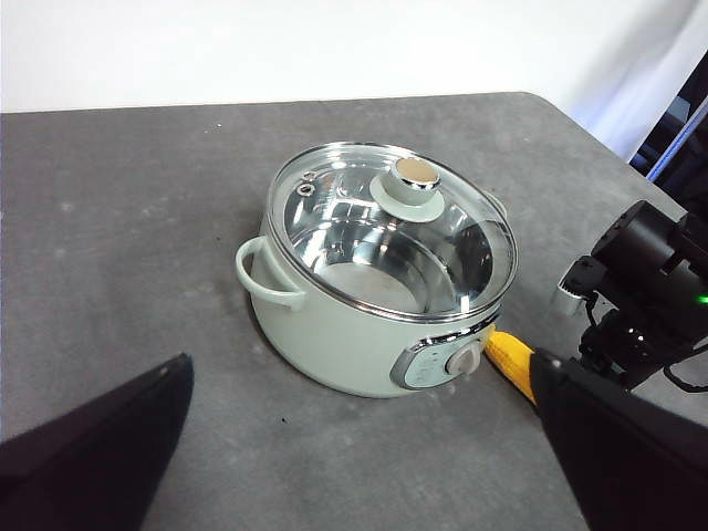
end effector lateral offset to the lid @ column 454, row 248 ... Right by 0.10m
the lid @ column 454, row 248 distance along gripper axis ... 0.40m
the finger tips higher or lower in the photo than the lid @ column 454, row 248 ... Lower
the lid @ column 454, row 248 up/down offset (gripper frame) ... Down by 0.10m
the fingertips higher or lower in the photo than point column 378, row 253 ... Lower
